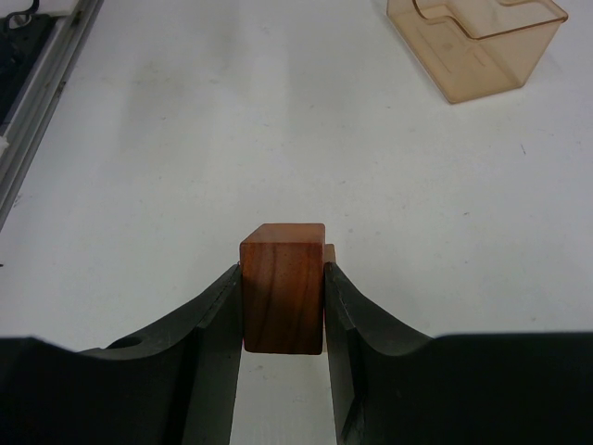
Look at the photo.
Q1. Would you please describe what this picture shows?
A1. A black gripper holds a reddish-brown wooden block above a whitish surface, with part of a see-through amber container at the top right and a metal rail at the top left.

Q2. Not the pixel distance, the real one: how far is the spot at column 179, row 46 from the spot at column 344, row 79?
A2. Approx. 19.1 cm.

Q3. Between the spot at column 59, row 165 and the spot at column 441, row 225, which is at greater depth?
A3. The spot at column 59, row 165.

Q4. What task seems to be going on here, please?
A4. The gripper seems to be picking up or placing a wooden block.

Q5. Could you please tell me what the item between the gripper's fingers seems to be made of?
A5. It seems to be made of wood.

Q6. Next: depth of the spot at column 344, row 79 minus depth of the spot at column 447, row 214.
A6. Approx. 8.4 cm.

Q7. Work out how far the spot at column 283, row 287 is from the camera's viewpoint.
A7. Approx. 13.1 cm.

